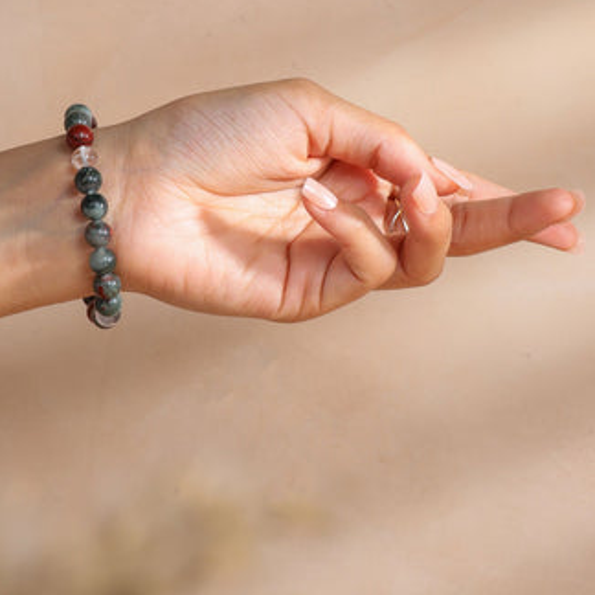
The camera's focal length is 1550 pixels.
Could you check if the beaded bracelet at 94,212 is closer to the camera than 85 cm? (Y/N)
Y
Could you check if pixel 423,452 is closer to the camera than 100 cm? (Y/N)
Y
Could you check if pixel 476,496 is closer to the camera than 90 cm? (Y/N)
Y
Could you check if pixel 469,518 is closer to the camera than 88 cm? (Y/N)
Y
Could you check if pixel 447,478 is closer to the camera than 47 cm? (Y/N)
N
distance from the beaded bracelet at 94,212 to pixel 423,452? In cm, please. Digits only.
19.5
